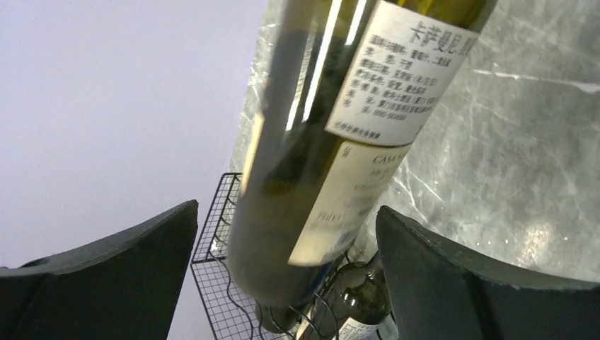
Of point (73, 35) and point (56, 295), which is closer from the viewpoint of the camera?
point (56, 295)

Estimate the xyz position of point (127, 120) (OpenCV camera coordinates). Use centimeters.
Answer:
(-34.2, -10.2, 60.6)

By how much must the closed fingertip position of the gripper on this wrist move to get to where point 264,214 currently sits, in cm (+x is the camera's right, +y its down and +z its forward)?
(-1.1, 0.4, 0.2)

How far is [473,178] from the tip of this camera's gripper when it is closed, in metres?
0.253

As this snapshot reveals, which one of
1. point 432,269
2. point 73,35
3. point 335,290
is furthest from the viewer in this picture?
point 73,35

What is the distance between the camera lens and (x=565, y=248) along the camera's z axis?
0.844 feet

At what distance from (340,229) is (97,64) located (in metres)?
0.594

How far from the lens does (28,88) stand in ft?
1.658

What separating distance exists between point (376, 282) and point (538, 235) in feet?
0.526

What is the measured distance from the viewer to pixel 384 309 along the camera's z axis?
0.338m

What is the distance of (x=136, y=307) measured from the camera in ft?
0.303

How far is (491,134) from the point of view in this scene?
0.306 m

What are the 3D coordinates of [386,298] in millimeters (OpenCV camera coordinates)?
(97, 141, 339)

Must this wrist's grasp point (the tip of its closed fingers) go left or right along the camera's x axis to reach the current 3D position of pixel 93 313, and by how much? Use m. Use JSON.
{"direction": "left", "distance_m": 0.044}

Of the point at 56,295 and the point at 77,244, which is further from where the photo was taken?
the point at 77,244

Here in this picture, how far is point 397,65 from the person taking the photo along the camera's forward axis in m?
0.098

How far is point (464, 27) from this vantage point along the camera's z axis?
0.095m

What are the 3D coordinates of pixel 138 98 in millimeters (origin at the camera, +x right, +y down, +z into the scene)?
(-318, -146, 600)

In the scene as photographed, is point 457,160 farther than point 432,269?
Yes

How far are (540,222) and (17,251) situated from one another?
838 mm

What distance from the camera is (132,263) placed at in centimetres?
9.0

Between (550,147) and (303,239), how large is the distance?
25.8 centimetres

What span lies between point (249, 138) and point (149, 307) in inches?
23.79

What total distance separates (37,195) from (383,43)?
711 mm

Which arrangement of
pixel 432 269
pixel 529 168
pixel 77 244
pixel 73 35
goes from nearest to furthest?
pixel 432 269, pixel 529 168, pixel 73 35, pixel 77 244

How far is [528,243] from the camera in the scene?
0.911 feet

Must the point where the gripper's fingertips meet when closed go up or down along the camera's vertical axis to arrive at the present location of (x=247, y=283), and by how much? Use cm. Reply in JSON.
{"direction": "down", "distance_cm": 4.7}
